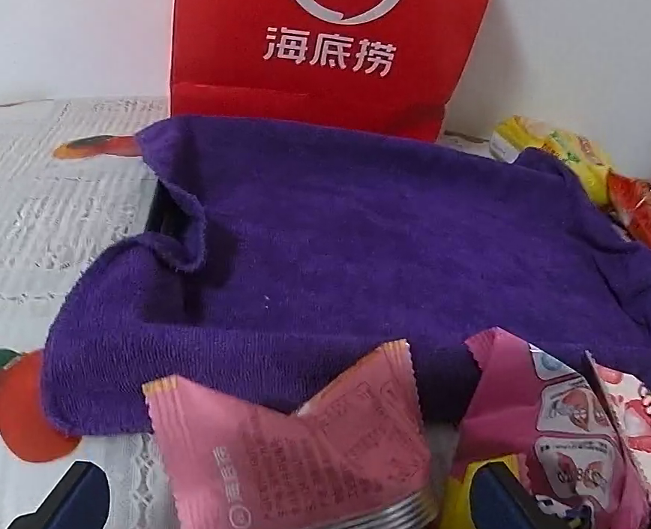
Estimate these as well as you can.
Find the depth of the purple towel at (374,251). Reply in plain English. Answer: The photo places the purple towel at (374,251) at a depth of 262 mm.
Which is the more faraway one, the pink packet at (300,477) or the spot at pixel (546,166)? Reply in plain English. Answer: Comparing how far the pink packet at (300,477) and the spot at pixel (546,166) are from the camera, the farther is the spot at pixel (546,166).
Is the spot at pixel (297,425) more in the foreground than the spot at pixel (9,389)? Answer: yes
State how much farther from the camera the spot at pixel (13,74) is than the spot at pixel (649,429). Reply in plain English. Answer: The spot at pixel (13,74) is more remote from the camera than the spot at pixel (649,429) by 213 mm.
I'm trying to tell which is farther from the camera, the spot at pixel (80,284) or the spot at pixel (411,518). Reply in plain English. Answer: Of the pair the spot at pixel (80,284) and the spot at pixel (411,518), the one farther out is the spot at pixel (80,284).
Judging from the image, how far is the spot at pixel (649,429) from the pink packet at (300,477)? Reply in plain English. Answer: The 3D distance between the spot at pixel (649,429) and the pink packet at (300,477) comes to 150 mm.
